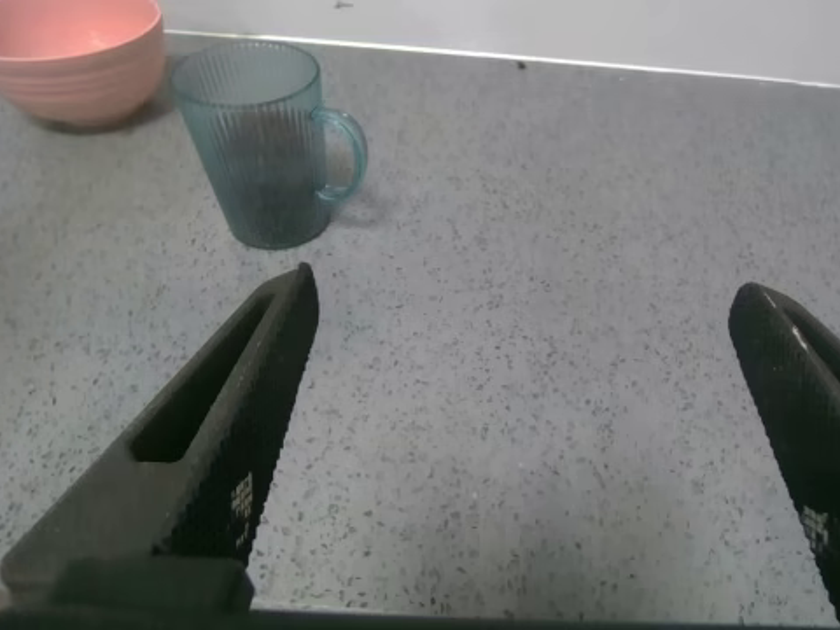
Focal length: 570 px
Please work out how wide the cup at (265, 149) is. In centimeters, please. Probably around 9.0 cm.
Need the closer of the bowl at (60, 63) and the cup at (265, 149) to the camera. Closer: the cup
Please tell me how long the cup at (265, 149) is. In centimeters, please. Best guess, 13.3 cm.
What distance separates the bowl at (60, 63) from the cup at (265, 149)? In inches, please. Best guess: 8.3 in.
